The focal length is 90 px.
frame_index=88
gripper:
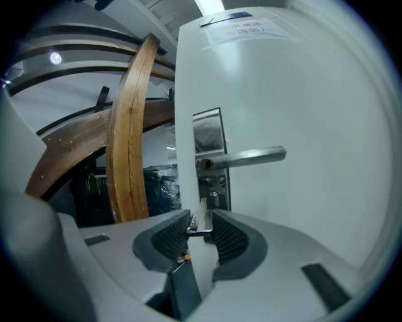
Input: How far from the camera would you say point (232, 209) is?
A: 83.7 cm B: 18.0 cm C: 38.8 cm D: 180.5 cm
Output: B: 18.0 cm
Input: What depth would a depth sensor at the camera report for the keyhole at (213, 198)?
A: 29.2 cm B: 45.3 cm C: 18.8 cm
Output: C: 18.8 cm
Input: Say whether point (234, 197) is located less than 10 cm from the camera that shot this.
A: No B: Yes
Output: A: No
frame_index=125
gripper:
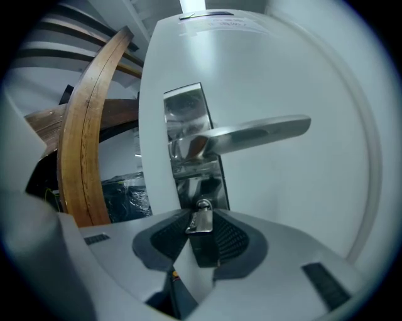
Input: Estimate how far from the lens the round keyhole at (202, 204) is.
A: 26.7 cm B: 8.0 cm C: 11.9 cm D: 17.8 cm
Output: C: 11.9 cm
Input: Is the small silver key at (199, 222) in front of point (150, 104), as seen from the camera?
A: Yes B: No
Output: A: Yes
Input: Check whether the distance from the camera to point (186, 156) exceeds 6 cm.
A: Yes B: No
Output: A: Yes
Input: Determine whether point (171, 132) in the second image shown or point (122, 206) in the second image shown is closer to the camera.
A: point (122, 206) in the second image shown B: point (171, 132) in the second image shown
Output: B: point (171, 132) in the second image shown
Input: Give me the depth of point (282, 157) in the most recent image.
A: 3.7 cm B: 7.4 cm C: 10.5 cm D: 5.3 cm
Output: C: 10.5 cm
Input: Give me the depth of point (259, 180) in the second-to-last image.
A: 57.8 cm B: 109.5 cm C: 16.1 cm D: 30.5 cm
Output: C: 16.1 cm
